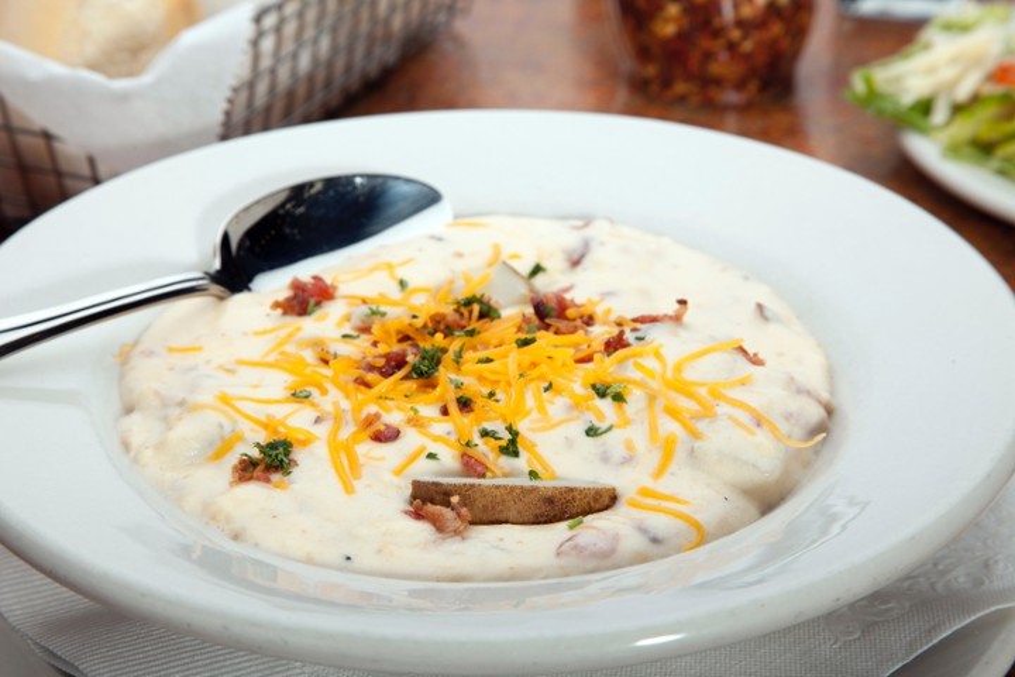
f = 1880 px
In terms of distance to the camera, between the bacon bit at column 305, row 296 and the potato slice with skin at column 516, row 498 the larger belongs to the bacon bit.
Comparing the creamy potato soup at column 482, row 402 with the bacon bit at column 305, row 296 by longest dimension, the larger is the creamy potato soup.
The creamy potato soup at column 482, row 402 lies at roughly 45.7 centimeters from the camera.
At full length, the potato slice with skin at column 516, row 498 measures close to 4.6 centimeters.
